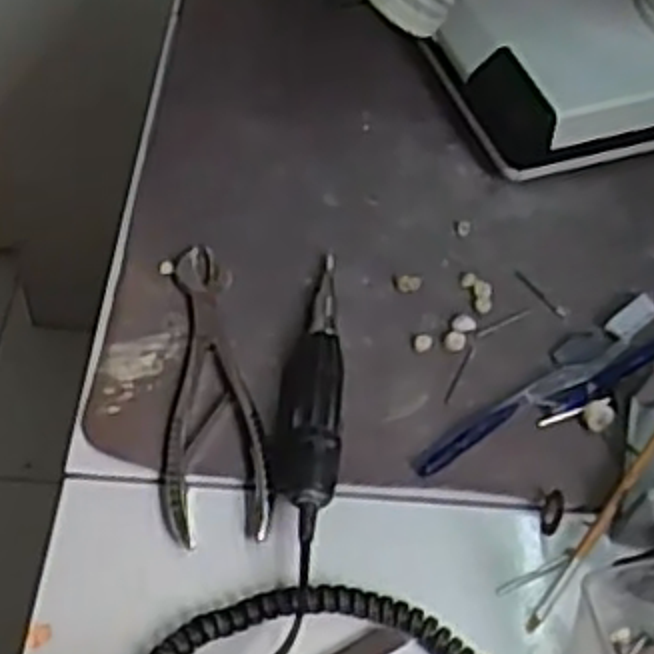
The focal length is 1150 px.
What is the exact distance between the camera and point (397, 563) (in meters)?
0.59

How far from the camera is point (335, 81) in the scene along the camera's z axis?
2.653 feet

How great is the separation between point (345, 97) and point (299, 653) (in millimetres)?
405

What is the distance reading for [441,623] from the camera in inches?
22.21

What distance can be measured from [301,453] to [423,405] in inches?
3.43

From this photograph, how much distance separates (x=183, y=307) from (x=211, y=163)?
126mm

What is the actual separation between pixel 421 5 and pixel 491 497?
11.62 inches

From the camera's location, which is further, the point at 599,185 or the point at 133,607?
the point at 599,185

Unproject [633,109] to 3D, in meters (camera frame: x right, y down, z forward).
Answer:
(0.197, -0.140, 0.730)

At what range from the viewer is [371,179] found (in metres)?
0.76

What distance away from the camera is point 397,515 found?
0.61 meters

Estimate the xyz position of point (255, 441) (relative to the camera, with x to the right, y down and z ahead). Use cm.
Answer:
(-3.9, 6.2, 62.5)

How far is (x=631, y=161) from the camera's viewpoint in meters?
0.78

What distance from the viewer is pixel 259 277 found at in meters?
0.70

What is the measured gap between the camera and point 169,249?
28.19 inches

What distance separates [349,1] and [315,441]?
1.297 feet

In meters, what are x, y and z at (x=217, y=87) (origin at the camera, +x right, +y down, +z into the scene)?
(-0.076, -0.167, 0.796)

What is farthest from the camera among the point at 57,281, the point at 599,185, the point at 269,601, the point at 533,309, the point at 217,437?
the point at 57,281

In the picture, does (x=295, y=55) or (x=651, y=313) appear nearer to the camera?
(x=651, y=313)

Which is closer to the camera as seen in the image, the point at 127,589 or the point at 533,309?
the point at 127,589

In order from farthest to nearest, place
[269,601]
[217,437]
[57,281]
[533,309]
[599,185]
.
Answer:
[57,281] > [599,185] > [533,309] > [217,437] > [269,601]

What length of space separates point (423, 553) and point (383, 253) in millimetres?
204

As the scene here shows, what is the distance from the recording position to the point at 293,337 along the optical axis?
2.199 feet
